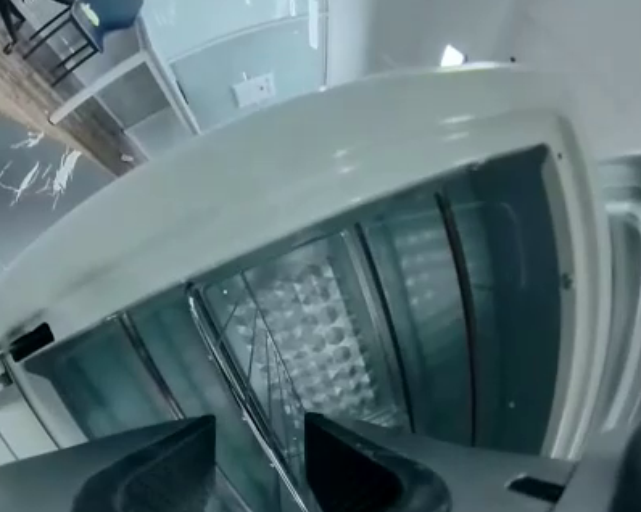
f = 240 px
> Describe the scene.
A gripper with two dark fingers is in front of a pale, curved appliance or door with a greenish interior, crossed by metal bars and shelf-like dividers. A clear, bumpy textured item, which might be an egg tray, sits between the dividers. A dark chair and a wooden surface are visible in the upper left.
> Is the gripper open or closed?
It is open.
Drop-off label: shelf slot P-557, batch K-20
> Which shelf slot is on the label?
Slot P-557.
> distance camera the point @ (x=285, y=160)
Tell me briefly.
About 0.051 metres from the camera.
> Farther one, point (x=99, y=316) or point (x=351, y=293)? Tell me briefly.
Point (x=351, y=293), by depth.
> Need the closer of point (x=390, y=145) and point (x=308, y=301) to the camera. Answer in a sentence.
Point (x=390, y=145) is closer to the camera.
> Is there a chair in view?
Yes, part of a dark chair is visible in the upper left.
